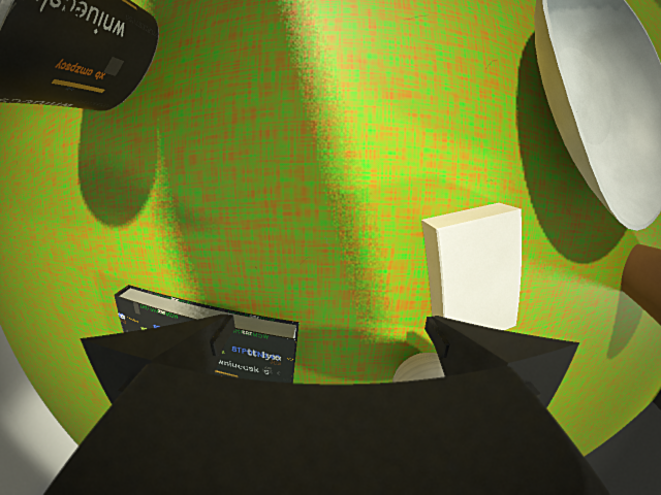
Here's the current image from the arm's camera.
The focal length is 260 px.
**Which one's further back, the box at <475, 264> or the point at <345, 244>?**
the point at <345, 244>

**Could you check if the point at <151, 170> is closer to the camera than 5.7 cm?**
no

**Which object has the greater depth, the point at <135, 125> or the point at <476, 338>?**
the point at <135, 125>

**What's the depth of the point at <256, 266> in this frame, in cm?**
14.3 cm

